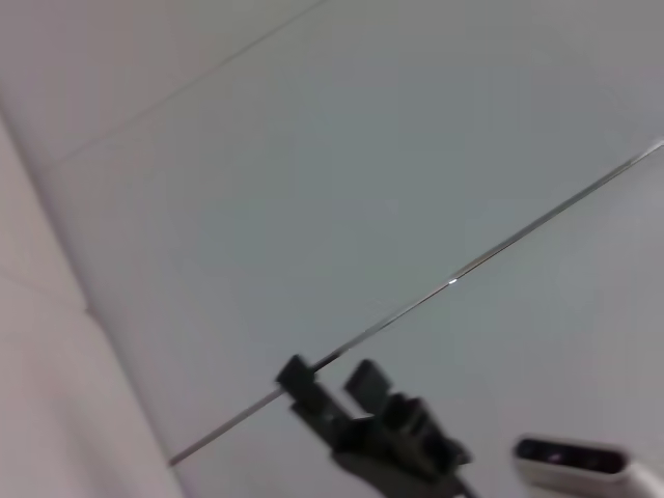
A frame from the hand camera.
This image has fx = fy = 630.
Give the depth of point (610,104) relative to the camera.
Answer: 69.1 cm
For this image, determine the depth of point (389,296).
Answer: 65.2 cm
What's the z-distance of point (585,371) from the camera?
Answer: 60.3 cm
